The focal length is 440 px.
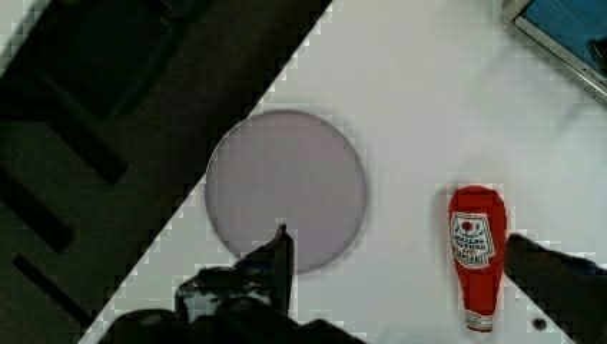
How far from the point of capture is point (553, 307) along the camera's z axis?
0.14 meters

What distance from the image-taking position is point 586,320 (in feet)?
0.40

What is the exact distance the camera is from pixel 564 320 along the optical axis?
0.13 m

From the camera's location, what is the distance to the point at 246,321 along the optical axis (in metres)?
0.10

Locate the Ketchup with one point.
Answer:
(476, 261)

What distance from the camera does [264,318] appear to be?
9.7cm

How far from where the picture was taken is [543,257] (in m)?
0.14

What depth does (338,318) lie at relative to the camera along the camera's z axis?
1.678ft
